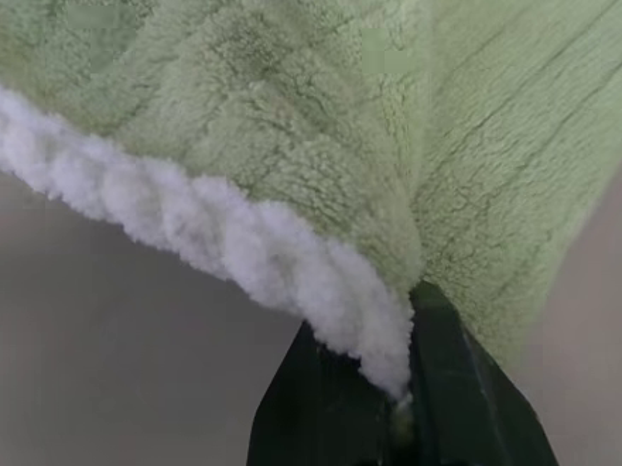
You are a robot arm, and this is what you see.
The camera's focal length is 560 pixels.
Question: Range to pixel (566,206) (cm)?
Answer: I'd say 11.6 centimeters.

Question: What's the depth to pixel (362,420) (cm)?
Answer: Pixel (362,420) sits about 6.0 centimeters away.

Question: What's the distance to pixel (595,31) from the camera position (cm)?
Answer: The camera is 13.4 centimeters from pixel (595,31).

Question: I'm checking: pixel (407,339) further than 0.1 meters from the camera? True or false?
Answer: false

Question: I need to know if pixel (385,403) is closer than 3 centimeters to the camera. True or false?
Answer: false

